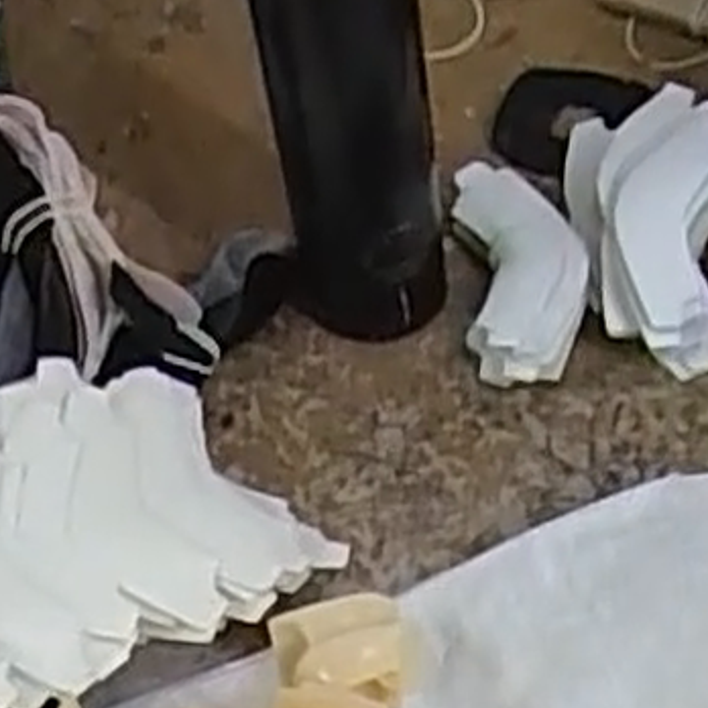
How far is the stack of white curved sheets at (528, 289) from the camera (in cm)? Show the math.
Edges: (507, 166), (531, 384)
Actual size ≈ 9.8 cm
Apparent size = √((531 − 507)² + (384 − 166)²) = 219 px
Focal length ≈ 1480 px
Depth = focal length × actual size ÷ apparent size = 1480 × 9.8 ÷ 219 = 66.2 cm
